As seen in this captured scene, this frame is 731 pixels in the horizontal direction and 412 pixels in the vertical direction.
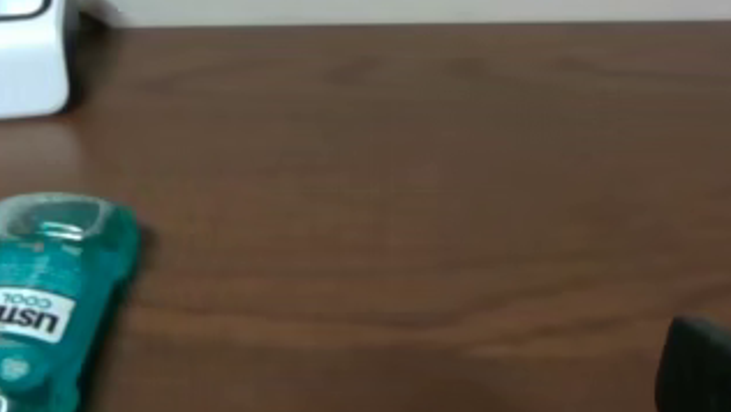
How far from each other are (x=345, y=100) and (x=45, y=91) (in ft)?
0.644

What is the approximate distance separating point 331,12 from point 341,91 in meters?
0.113

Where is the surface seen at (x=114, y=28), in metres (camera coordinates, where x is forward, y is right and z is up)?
(0.588, -0.207, 0.145)

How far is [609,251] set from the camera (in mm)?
385

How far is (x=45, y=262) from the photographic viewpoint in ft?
0.990

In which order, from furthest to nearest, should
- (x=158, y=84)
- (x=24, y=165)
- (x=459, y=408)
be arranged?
(x=158, y=84) → (x=24, y=165) → (x=459, y=408)

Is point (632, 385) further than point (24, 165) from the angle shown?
No

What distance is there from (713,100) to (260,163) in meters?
0.293

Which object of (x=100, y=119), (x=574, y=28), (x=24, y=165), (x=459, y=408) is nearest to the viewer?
(x=459, y=408)

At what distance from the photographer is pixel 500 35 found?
580 millimetres

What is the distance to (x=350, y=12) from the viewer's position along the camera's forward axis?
589mm

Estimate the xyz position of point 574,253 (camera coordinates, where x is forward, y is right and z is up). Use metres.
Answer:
(0.382, 0.099, -0.022)

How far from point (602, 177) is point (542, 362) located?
0.483 ft

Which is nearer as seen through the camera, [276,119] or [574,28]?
[276,119]

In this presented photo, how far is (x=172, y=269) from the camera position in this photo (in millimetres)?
361

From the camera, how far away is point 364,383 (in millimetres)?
314

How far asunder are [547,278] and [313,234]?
0.370 ft

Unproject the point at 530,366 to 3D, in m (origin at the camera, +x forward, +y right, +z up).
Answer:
(0.325, 0.065, -0.064)

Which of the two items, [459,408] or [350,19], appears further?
[350,19]

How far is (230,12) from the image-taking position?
23.06 inches

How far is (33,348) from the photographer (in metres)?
0.265

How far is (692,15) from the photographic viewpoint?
60.0 centimetres

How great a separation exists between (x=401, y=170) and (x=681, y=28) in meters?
0.294
